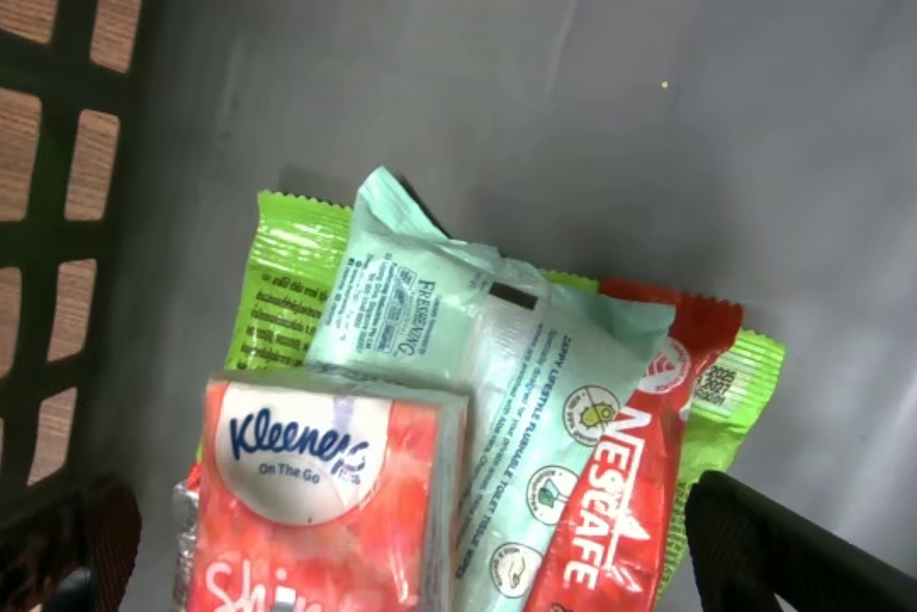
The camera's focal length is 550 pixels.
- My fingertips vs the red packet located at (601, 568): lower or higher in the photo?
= higher
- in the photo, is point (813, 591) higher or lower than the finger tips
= lower
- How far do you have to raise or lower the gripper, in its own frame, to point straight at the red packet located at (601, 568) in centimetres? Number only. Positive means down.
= 4.2
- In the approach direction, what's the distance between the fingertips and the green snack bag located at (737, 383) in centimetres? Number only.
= 5.4
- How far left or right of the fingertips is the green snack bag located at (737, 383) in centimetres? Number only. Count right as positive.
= 8.8
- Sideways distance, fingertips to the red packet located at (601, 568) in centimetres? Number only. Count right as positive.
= 4.6
